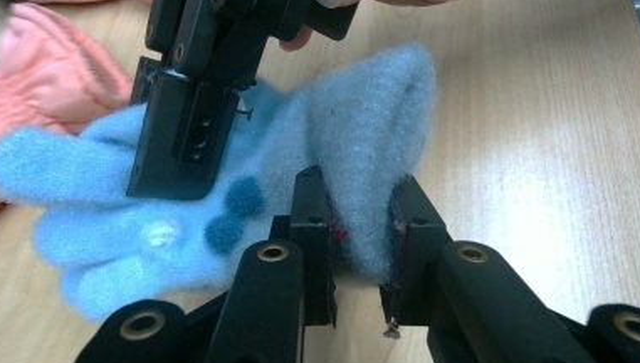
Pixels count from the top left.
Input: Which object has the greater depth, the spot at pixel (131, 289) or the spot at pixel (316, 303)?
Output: The spot at pixel (131, 289)
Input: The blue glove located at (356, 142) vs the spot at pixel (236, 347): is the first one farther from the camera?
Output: Yes
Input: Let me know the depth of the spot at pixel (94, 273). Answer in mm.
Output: 105 millimetres
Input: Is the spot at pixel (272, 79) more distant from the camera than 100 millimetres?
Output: Yes
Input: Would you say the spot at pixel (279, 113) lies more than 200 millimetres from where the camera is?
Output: No
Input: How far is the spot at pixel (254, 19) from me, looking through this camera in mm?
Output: 91 millimetres
